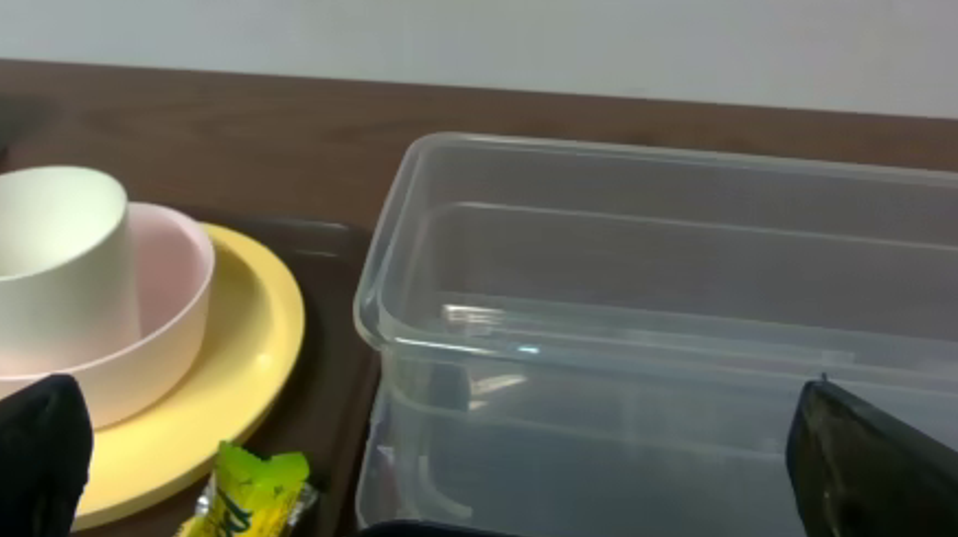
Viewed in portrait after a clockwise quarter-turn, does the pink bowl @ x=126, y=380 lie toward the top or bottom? Top
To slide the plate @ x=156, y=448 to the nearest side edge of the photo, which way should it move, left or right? Left
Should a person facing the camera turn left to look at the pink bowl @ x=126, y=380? No
